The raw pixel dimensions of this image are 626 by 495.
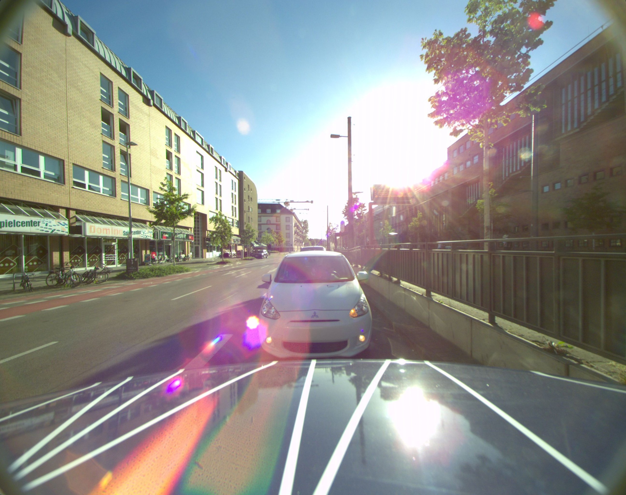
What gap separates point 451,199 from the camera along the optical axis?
43.5 m

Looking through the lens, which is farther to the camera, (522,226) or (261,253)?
(261,253)

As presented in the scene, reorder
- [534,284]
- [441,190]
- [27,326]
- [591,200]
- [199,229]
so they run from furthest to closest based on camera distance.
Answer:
[441,190] → [199,229] → [591,200] → [27,326] → [534,284]

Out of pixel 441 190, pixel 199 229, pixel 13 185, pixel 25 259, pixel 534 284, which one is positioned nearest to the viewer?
pixel 534 284

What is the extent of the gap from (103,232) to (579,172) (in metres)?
44.6

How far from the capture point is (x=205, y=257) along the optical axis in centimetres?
3588

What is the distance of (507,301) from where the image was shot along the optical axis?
7.45 ft

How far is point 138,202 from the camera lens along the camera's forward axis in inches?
860

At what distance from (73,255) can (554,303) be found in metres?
25.2

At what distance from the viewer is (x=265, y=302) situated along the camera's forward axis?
3335 mm

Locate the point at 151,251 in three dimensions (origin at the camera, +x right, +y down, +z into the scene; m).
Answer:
(-18.11, 0.10, 24.50)

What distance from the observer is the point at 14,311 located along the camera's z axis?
6905 mm

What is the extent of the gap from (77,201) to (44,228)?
10.8 feet

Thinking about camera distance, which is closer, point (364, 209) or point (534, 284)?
point (534, 284)

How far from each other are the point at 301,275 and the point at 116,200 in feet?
74.8

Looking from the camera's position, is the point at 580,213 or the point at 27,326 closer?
the point at 27,326

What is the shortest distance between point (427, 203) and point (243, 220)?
43971mm

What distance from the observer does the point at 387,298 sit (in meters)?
5.71

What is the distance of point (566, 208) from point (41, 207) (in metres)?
46.2

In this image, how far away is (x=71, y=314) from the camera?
21.0 ft

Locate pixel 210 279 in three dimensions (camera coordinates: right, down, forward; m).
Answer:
(-6.37, 1.78, 13.53)

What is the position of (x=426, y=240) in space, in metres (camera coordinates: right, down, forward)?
(27.09, -2.38, 53.19)

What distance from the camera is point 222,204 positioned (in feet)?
135
